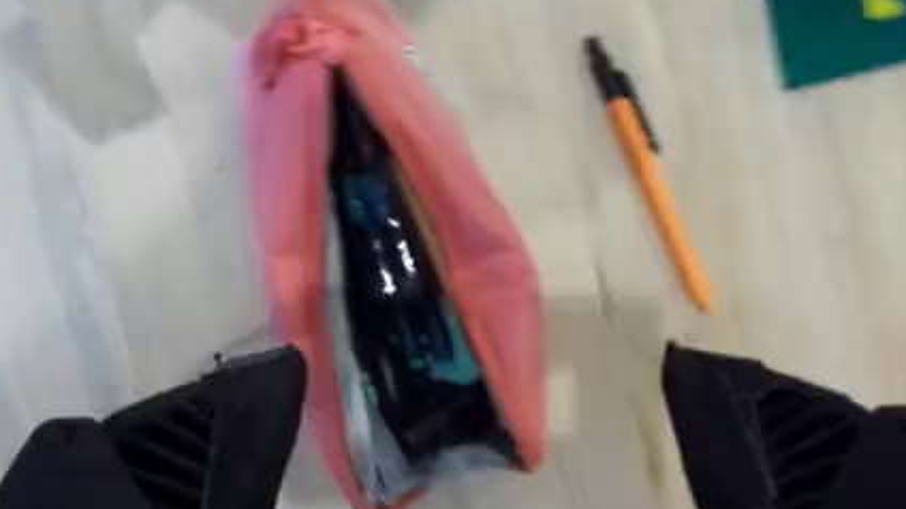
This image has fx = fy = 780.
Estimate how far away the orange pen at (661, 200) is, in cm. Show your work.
Actual span ≈ 14.5 cm
Edges: (594, 37), (708, 311)
Span in the image = √((708 - 594)² + (311 - 37)²) = 297 px
Depth = focal length × actual span / span in the image = 780 × 14.5 / 297 = 38.1 cm
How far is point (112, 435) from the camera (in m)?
0.142
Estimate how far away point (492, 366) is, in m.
0.308
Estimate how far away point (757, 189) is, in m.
0.396
